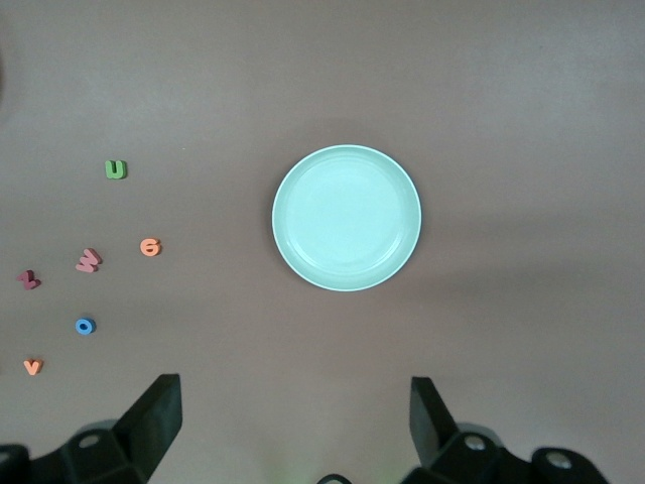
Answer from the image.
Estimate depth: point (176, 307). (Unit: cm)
Estimated at 57.8 centimeters.
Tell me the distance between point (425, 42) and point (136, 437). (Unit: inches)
roughly 20.5 inches
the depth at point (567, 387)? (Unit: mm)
600 millimeters.
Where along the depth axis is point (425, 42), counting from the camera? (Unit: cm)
48.9 centimeters.
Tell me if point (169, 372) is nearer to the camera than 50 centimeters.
No
